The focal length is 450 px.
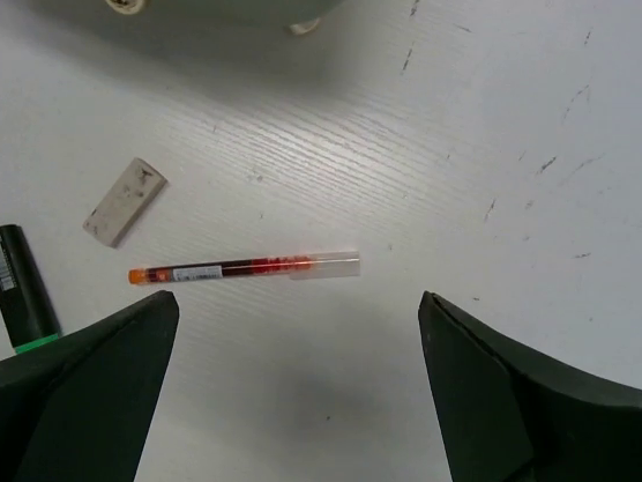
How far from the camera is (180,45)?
27.6cm

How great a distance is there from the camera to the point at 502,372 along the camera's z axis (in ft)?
0.281

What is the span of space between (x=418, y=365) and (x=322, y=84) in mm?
183

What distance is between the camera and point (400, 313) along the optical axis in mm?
282

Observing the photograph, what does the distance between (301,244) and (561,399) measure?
0.220 meters

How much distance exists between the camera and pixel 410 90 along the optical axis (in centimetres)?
27.6

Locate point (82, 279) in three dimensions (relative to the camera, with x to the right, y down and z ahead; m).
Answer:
(-0.151, 0.024, 0.282)

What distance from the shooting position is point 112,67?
27.7 centimetres

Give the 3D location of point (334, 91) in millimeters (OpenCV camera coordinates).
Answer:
(8, -90, 276)

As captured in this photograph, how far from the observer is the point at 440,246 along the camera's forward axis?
28.0 centimetres

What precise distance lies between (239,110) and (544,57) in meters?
0.188

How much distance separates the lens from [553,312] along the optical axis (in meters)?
0.281

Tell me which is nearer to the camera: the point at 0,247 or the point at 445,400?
the point at 445,400

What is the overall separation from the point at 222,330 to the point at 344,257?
89 mm

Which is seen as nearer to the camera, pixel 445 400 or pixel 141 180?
pixel 445 400

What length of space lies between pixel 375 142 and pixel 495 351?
0.201m

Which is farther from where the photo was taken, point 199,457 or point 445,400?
point 199,457

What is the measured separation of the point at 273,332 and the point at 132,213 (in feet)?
0.368

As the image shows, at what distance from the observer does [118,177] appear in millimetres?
279

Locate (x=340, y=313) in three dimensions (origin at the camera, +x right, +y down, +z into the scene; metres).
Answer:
(0.012, 0.045, 0.282)

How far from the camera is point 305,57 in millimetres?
276
